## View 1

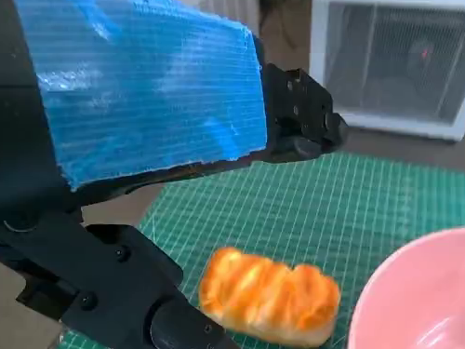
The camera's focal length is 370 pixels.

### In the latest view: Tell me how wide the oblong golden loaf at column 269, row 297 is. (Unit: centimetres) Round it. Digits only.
6

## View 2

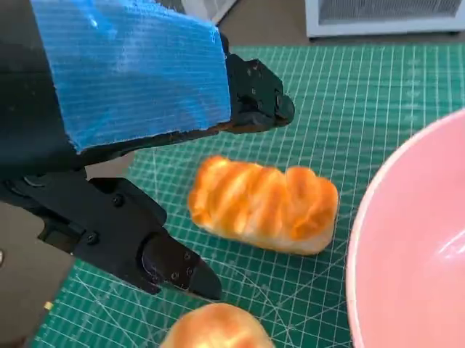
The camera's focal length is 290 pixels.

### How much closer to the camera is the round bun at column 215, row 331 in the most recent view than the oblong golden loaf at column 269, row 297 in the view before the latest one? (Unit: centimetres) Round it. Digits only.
11

